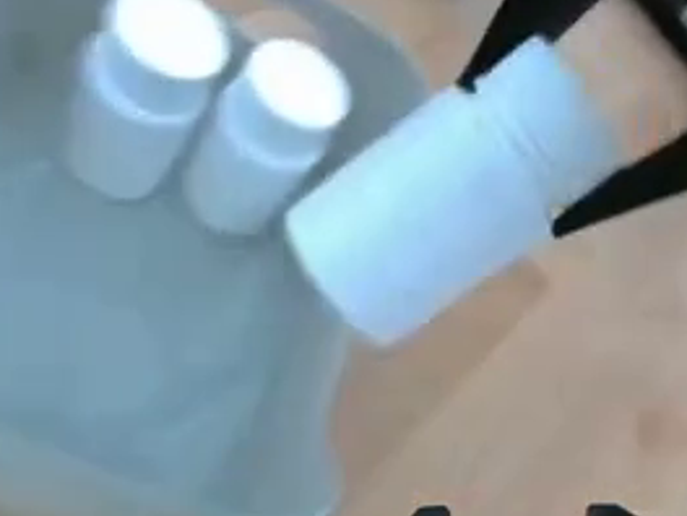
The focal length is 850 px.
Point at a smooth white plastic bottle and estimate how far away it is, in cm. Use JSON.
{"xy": [433, 209], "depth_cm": 17.5}
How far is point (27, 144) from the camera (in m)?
0.291
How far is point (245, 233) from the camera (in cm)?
32.3
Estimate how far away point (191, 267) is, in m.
0.308
